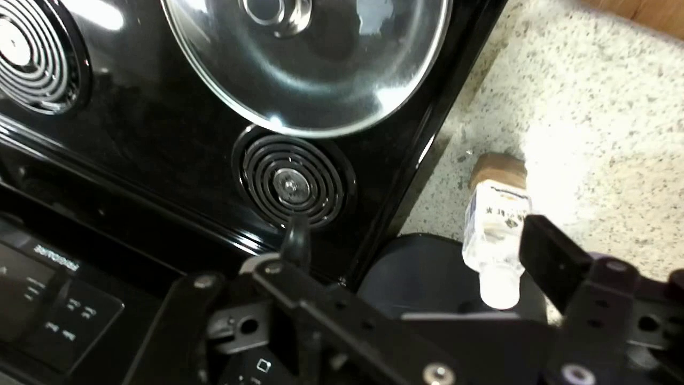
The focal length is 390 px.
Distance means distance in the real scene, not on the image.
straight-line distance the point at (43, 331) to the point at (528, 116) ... 62 cm
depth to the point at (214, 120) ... 54 cm
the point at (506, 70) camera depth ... 43 cm
